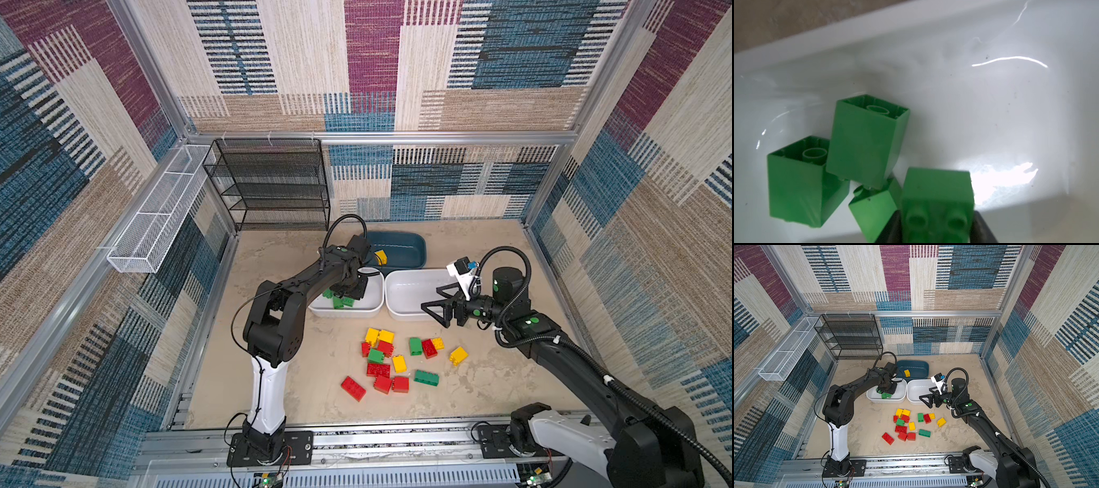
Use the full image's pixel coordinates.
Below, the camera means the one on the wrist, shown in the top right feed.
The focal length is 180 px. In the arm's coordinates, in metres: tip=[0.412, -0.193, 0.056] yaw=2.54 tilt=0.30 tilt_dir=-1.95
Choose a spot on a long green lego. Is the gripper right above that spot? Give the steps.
Long green lego: pixel (937, 195)
Going straight down, the gripper lands at: (936, 222)
Gap right in the picture ≈ 0.002 m
Gap up in the picture ≈ 0.024 m
Picture right, in the arm's axes = (cos(yaw), sin(yaw)) = (cos(2.54), sin(2.54)) = (-0.824, 0.566)
Picture up, in the arm's axes = (-sin(yaw), cos(yaw)) = (-0.566, -0.824)
Move = gap right × picture right + gap up × picture up = 0.002 × (-0.824, 0.566) + 0.024 × (-0.566, -0.824) = (-0.015, -0.019) m
Target = tip + move = (0.412, -0.193) + (-0.015, -0.019) = (0.397, -0.212) m
Distance to move = √((-0.015)² + (-0.019)²) = 0.024 m
Lined up (within 0.02 m)? 0.024 ≥ 0.02, so no
